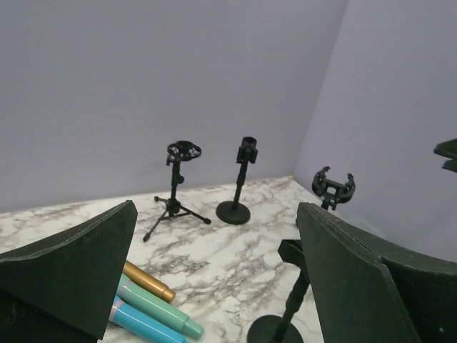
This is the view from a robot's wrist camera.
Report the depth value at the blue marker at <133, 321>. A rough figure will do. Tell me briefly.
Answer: Maybe 48 centimetres.
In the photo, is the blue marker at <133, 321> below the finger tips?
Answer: Yes.
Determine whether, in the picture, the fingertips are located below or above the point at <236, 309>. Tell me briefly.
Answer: In the picture, the fingertips are above the point at <236, 309>.
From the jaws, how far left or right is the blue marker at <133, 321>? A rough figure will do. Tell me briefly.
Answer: It comes to 16 centimetres to the left.
